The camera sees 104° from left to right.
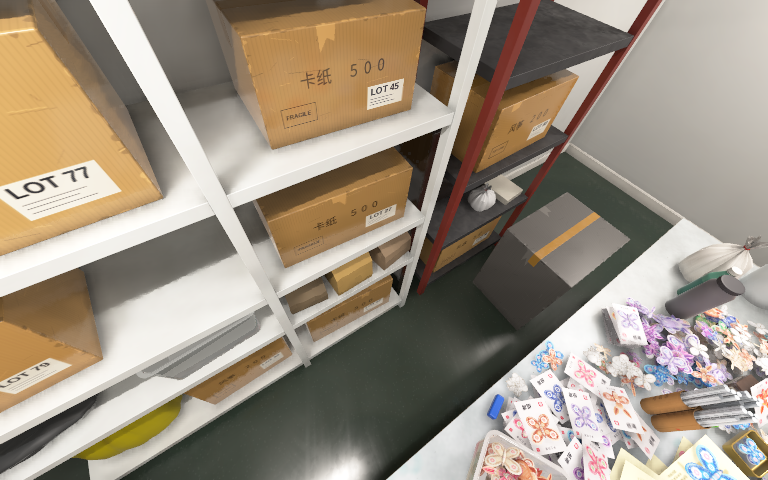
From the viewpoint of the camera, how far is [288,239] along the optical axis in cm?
95.1

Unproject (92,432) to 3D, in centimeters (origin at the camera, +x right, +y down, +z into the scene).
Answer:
(-96.5, 63.7, 100.5)

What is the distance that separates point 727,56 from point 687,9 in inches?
16.09

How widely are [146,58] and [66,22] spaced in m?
0.38

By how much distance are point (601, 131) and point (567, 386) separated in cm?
263.4

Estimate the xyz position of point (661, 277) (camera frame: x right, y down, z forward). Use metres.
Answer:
(1.290, 0.174, 1.411)

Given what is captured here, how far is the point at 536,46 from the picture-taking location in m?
1.05

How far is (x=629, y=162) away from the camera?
2.70 meters

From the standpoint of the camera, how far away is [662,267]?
4.742 ft

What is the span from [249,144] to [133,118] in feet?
1.01

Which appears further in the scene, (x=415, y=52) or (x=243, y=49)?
(x=415, y=52)

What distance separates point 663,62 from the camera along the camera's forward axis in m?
2.24

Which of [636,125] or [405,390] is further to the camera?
[636,125]

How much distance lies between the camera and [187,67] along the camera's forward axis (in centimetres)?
82.3

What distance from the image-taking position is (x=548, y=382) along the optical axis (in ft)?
3.57

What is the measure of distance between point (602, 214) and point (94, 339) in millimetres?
3278

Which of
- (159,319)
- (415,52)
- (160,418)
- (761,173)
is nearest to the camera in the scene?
(415,52)

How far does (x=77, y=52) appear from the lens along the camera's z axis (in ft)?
1.73

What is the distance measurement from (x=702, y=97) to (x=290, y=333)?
3.13 m

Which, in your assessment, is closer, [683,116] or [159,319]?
[159,319]

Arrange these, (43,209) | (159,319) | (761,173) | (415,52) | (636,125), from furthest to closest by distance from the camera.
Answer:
(636,125), (761,173), (159,319), (415,52), (43,209)

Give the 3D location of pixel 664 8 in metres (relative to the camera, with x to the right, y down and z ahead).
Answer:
(1.960, -1.617, 2.122)

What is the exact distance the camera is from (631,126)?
2571mm
